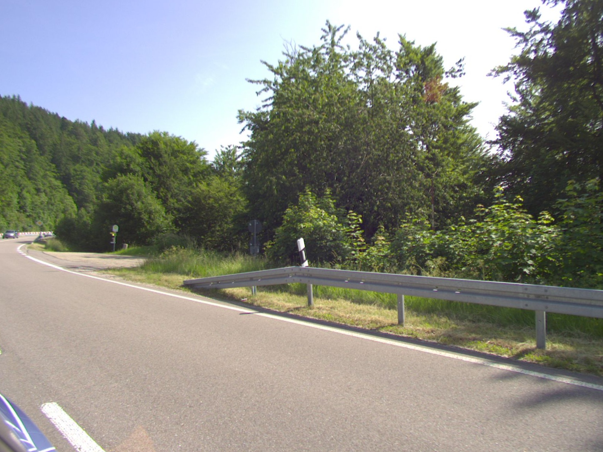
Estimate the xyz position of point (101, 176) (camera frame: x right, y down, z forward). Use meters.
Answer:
(-30.42, -7.32, 60.74)

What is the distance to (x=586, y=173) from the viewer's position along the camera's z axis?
15154 mm

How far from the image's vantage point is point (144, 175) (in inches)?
2046

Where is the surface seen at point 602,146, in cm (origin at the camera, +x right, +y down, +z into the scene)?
(1400, -361, 1727)

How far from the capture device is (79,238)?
58.2 meters

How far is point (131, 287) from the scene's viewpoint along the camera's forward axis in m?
10.9

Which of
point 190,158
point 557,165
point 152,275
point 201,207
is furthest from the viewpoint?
point 190,158

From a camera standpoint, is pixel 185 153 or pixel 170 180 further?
pixel 185 153

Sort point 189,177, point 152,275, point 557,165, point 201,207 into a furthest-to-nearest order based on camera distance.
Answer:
point 189,177
point 201,207
point 557,165
point 152,275

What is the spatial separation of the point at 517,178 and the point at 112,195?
40.3 m

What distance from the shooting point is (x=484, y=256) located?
7994 millimetres

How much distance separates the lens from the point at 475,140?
111ft

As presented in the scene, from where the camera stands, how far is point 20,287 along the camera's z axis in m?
11.2

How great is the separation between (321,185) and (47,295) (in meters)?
14.4

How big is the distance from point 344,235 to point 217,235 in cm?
4248

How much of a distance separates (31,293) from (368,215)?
13625mm

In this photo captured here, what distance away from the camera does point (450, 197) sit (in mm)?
21824

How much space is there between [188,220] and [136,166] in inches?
418

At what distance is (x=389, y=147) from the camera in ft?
70.3

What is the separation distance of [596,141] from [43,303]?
19.9 meters

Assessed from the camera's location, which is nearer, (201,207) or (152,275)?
(152,275)

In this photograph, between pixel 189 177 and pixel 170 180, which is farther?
pixel 189 177

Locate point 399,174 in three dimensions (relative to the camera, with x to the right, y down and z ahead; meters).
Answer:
(4.50, -2.29, 17.49)
